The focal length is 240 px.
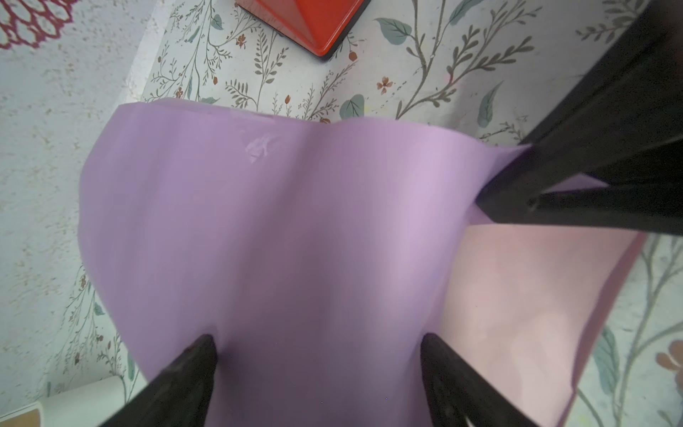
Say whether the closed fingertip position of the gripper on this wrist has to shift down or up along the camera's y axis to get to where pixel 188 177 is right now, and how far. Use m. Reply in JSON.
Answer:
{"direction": "up", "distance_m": 0.065}

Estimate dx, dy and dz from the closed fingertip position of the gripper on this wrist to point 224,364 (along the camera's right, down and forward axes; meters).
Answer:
(-0.039, 0.006, -0.001)

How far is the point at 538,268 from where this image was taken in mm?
105

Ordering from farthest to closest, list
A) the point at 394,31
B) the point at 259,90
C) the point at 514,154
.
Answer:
the point at 259,90
the point at 394,31
the point at 514,154

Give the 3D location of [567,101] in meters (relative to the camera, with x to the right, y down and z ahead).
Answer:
(0.070, -0.030, 0.069)

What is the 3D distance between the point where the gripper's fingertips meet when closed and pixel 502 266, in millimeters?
87

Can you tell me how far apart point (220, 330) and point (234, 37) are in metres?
0.271

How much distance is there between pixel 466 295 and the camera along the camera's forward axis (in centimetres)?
11.6

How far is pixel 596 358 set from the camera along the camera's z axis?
94 mm

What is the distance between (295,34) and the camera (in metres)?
0.188

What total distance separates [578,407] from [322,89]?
0.687 ft

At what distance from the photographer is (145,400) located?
0.064 metres

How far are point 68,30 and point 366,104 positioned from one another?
15.94 inches

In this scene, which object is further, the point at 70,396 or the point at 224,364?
the point at 70,396

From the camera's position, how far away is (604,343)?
0.306 feet

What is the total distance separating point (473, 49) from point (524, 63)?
2.6 cm

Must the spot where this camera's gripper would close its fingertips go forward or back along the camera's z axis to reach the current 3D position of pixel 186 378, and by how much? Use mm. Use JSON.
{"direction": "back", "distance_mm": 21}

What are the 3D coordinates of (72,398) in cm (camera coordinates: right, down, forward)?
(-24.1, 16.8, 22.8)

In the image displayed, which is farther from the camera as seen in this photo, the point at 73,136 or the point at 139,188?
the point at 73,136

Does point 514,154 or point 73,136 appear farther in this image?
point 73,136

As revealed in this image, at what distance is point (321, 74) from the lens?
18.6cm

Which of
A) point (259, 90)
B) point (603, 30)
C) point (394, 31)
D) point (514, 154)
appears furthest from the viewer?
point (259, 90)

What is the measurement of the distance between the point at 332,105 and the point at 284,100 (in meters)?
0.050

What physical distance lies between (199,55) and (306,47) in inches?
6.75

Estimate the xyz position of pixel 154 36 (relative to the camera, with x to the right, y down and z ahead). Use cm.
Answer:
(-24.8, -24.0, 35.0)

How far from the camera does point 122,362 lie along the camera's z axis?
10.61 inches

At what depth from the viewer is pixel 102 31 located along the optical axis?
1.063ft
